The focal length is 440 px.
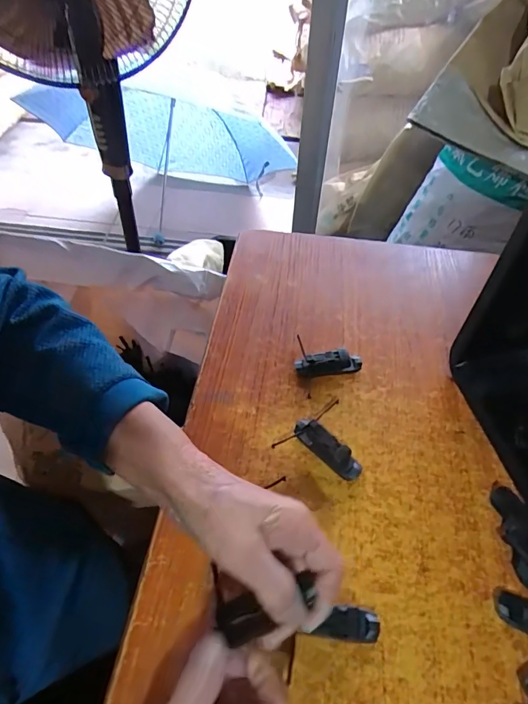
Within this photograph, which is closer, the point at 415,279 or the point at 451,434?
the point at 451,434

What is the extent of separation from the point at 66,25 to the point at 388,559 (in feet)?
2.822

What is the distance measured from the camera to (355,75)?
1563 mm

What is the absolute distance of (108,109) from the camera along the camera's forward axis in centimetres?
84.8

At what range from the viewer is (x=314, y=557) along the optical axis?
279mm

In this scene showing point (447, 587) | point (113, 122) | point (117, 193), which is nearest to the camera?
point (447, 587)

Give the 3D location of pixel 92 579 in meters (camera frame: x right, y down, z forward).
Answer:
(-0.182, 0.242, 0.463)

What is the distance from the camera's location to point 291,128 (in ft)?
7.118

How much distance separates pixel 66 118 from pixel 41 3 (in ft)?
2.801

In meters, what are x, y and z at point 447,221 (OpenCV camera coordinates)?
(0.442, -0.314, 1.053)

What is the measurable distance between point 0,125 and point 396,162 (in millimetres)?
1688

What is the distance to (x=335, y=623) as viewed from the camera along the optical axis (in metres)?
0.319

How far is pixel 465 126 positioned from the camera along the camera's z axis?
941 mm

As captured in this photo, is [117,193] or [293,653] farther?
[117,193]

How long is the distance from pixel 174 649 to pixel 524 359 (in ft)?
1.363

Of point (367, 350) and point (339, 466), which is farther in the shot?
point (367, 350)

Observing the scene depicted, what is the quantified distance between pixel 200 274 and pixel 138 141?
134.7 cm

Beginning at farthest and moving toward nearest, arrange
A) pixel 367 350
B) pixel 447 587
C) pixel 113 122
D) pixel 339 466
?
pixel 113 122 > pixel 367 350 > pixel 339 466 > pixel 447 587

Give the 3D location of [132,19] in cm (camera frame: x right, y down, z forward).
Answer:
(-21.1, -53.4, 70.2)

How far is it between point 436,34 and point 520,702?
1714mm

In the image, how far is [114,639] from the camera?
456 millimetres

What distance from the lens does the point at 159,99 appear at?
149.0 cm

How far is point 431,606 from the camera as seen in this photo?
0.342 meters
